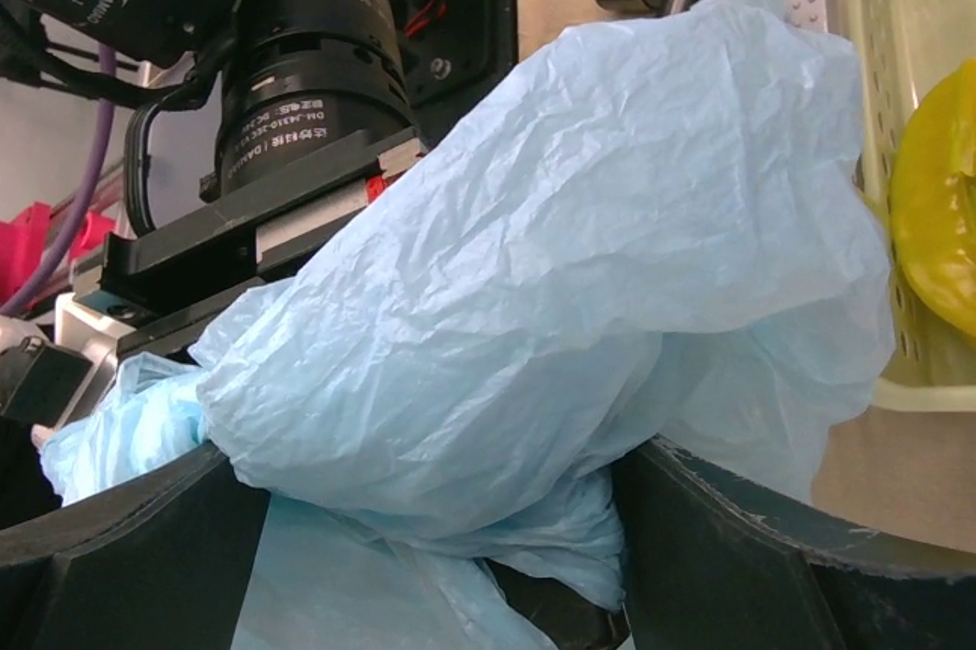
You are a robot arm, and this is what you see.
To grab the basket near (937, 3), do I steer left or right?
right
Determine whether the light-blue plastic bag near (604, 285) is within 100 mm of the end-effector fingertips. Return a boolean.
true
